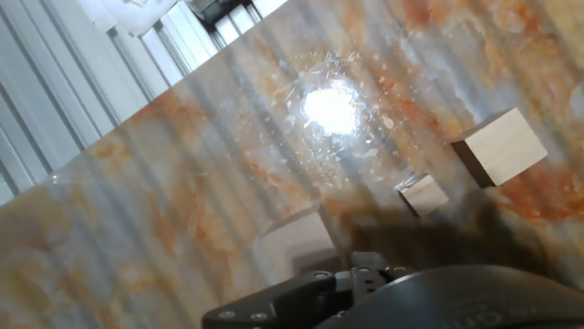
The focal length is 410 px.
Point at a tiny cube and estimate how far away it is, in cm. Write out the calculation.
Pixel: (499, 149)
Edges: (467, 168), (530, 128)
Size in pixels = √((530 − 467)² + (168 − 128)²) = 75 px
Actual size ≈ 6.3 cm
Depth = focal length × actual size ÷ size in pixels = 410 × 6.3 ÷ 75 = 34.4 cm
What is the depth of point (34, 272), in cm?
44.2
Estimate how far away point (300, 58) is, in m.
0.411
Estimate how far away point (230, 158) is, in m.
0.420
